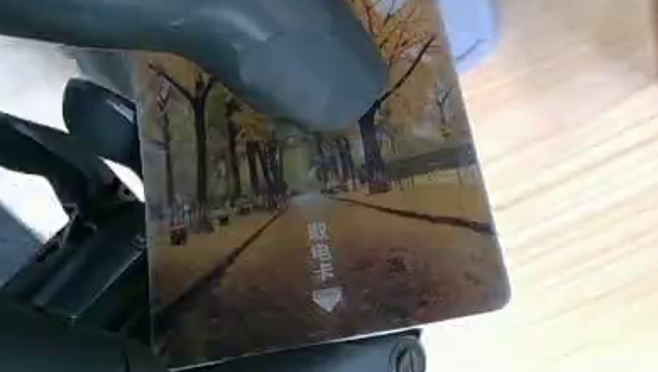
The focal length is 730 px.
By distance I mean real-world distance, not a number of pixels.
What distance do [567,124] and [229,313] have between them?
0.468ft

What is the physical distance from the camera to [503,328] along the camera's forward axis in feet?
0.927

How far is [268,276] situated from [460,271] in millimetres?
31

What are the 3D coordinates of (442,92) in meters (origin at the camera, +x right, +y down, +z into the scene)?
(0.020, -0.016, 0.128)

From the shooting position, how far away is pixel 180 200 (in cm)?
12.3

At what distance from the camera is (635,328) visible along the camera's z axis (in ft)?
0.975

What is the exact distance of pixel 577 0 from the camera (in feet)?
0.638

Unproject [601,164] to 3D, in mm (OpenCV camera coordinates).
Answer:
(89, -7, 234)

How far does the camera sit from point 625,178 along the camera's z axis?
23.9cm

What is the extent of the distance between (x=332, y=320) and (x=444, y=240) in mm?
22

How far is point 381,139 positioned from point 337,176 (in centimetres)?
1.0

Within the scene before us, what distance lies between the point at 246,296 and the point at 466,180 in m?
0.041

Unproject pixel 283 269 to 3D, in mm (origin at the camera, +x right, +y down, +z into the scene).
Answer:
(-7, 14, 118)

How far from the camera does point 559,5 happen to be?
7.66 inches

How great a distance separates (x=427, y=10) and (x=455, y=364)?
0.632 feet

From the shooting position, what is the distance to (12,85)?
18.4cm

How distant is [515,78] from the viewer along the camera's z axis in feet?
0.682

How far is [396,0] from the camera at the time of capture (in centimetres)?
13.3
